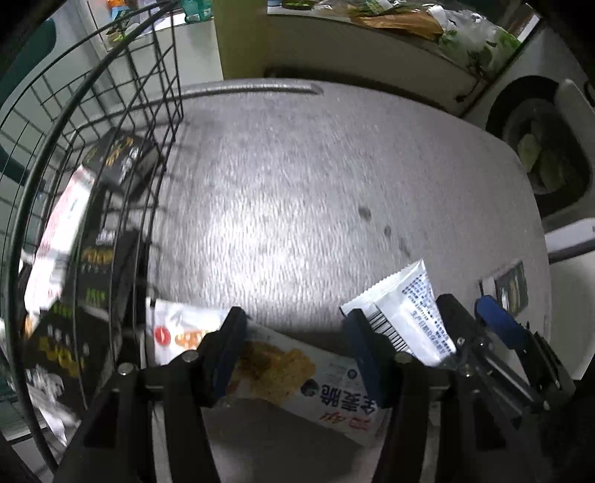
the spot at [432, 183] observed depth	0.170m
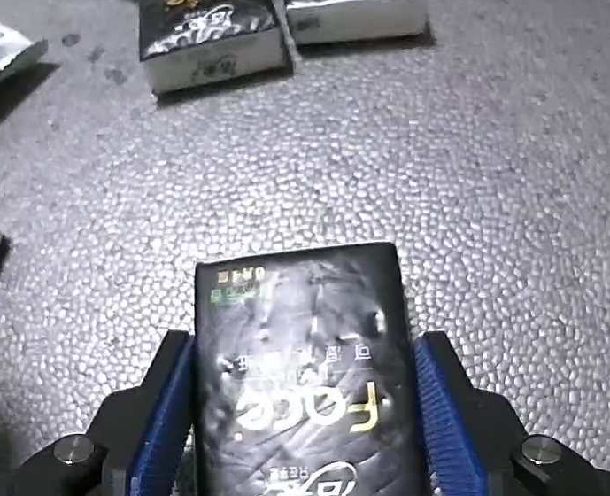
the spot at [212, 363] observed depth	0.117m
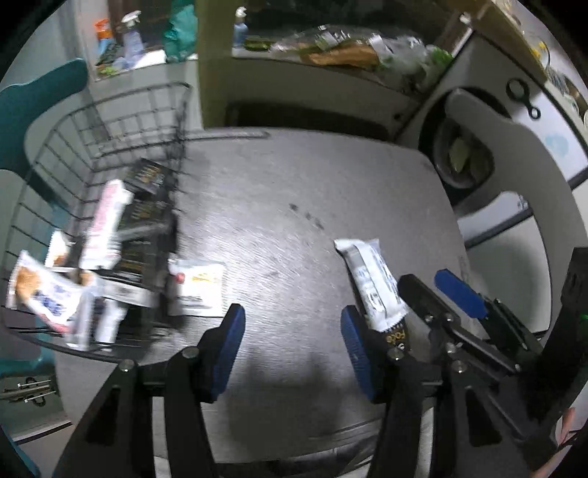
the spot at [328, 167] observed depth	0.323m
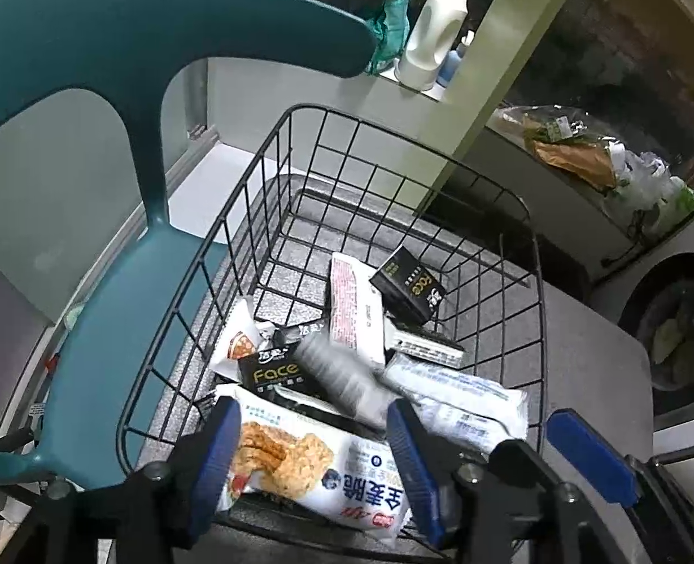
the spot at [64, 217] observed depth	0.523m
